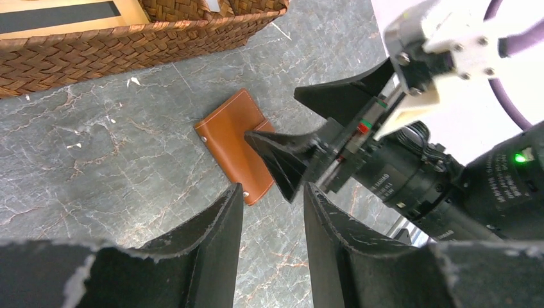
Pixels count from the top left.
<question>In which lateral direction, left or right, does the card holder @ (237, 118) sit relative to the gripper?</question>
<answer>Left.</answer>
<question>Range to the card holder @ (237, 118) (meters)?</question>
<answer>0.290 metres.</answer>
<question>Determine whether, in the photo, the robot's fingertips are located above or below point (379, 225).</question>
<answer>Above.</answer>
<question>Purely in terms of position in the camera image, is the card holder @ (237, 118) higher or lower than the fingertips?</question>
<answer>Higher.</answer>
